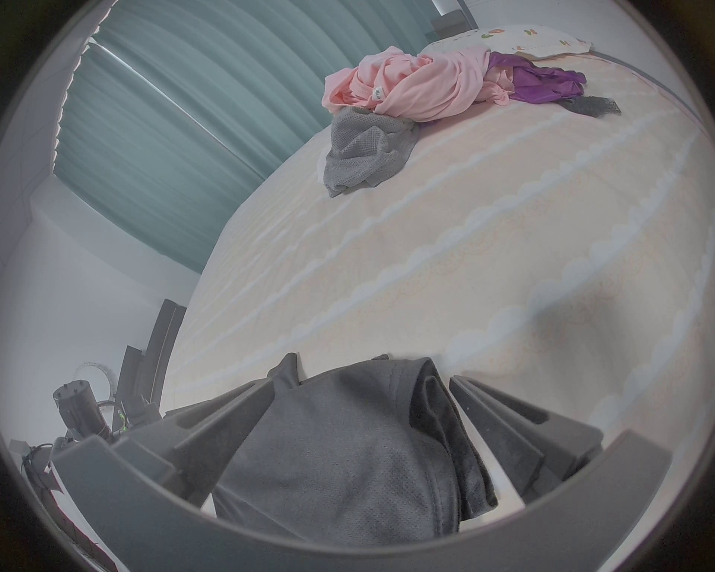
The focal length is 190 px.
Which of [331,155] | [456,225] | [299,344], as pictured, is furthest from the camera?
[331,155]

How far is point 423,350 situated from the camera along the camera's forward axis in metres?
0.118

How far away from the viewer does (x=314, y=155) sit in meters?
0.571

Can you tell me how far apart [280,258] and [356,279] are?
0.180 metres

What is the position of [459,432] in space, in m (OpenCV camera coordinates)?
(0.055, 0.079, 0.081)

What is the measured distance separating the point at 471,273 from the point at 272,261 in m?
0.306

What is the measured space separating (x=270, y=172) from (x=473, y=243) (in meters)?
1.632

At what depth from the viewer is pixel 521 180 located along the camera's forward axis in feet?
0.403

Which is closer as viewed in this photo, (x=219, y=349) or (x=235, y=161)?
(x=219, y=349)

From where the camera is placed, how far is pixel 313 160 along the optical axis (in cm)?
52.7

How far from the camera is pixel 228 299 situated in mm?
384

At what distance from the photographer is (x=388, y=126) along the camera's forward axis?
0.707 feet

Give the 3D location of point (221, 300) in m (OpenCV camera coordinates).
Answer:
(-0.341, 0.035, 0.422)

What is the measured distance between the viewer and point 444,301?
125 millimetres

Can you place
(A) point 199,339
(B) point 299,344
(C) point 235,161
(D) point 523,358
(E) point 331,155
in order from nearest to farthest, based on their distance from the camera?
(D) point 523,358
(B) point 299,344
(E) point 331,155
(A) point 199,339
(C) point 235,161

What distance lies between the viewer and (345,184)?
25.2 centimetres

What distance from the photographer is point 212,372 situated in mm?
288

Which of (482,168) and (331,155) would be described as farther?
(331,155)

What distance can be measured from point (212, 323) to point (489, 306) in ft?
1.713

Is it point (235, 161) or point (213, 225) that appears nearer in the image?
point (235, 161)

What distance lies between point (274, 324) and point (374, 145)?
272 mm

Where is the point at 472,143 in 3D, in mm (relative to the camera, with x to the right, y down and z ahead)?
(137, -169, 175)

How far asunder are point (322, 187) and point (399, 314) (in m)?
0.315
